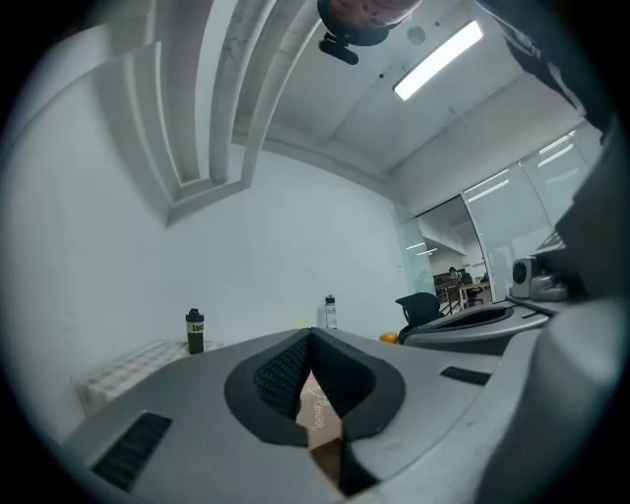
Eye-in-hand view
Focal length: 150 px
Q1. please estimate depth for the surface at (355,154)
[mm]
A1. Relative to the camera, the surface at (355,154) sits at a depth of 2356 mm.

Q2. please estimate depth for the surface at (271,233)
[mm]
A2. Relative to the camera, the surface at (271,233) sits at a depth of 1070 mm.

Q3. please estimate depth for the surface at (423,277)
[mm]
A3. Relative to the camera, the surface at (423,277) sits at a depth of 2046 mm.

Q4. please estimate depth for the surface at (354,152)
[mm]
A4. Relative to the camera, the surface at (354,152) sits at a depth of 2353 mm.

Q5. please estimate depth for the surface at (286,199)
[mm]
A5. Relative to the camera, the surface at (286,199) sits at a depth of 1225 mm.

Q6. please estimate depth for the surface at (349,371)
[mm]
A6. Relative to the camera, the surface at (349,371) sits at a depth of 60 mm.

